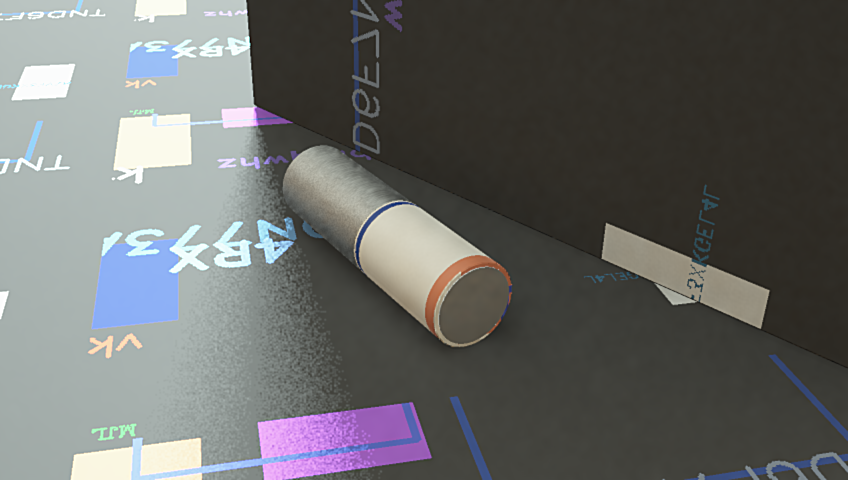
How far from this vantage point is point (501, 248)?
0.714 ft

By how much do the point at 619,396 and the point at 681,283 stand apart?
39 mm

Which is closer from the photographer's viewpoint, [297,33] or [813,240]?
[813,240]

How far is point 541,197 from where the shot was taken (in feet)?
0.720

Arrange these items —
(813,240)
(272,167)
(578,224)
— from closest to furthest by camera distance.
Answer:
1. (813,240)
2. (578,224)
3. (272,167)

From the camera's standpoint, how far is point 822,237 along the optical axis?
0.173 m

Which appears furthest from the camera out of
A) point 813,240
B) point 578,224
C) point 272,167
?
point 272,167

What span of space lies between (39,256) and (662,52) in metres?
0.141

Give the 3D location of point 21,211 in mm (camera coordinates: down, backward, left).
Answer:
(-7, -230, 98)

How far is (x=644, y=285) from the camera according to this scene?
0.204 metres

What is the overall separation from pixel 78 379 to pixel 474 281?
2.95 inches

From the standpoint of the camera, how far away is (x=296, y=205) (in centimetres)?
21.7

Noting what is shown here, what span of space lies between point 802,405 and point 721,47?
0.067m

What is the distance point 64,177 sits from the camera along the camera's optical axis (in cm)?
24.7

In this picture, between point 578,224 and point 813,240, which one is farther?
point 578,224

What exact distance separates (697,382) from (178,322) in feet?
0.333

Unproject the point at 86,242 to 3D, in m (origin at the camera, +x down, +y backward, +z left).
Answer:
(0.001, -0.217, 0.078)

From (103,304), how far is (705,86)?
0.420 feet

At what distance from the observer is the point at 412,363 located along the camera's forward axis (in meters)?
0.178

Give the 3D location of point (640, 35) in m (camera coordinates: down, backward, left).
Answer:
(-0.040, -0.186, -0.043)

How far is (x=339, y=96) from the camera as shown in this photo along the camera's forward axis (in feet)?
0.857

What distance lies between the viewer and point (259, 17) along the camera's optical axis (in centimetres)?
27.6

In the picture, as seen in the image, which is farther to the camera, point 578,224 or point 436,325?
point 578,224
